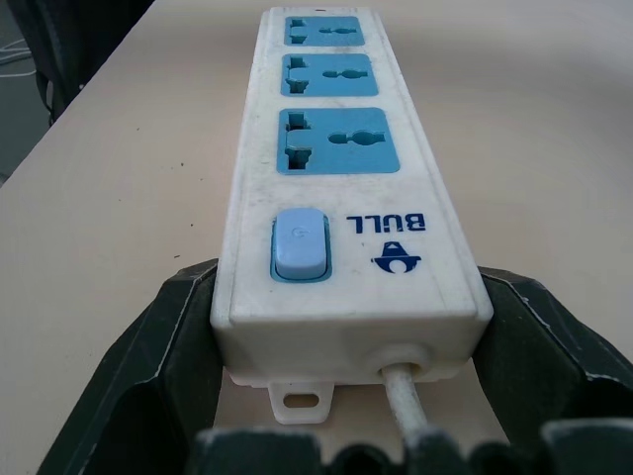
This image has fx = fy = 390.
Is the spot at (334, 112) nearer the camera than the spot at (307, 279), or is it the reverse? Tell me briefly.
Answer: That would be the spot at (307, 279).
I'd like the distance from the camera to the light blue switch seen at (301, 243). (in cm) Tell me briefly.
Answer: It's about 7.8 cm away.
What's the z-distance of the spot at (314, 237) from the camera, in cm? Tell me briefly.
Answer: Roughly 7.9 cm.
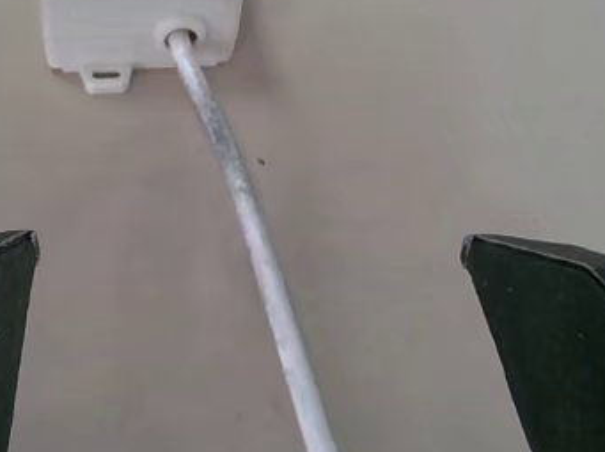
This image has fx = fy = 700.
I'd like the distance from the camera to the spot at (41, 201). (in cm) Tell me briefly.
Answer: It's about 17.4 cm away.
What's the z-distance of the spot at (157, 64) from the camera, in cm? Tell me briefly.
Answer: Roughly 19.5 cm.
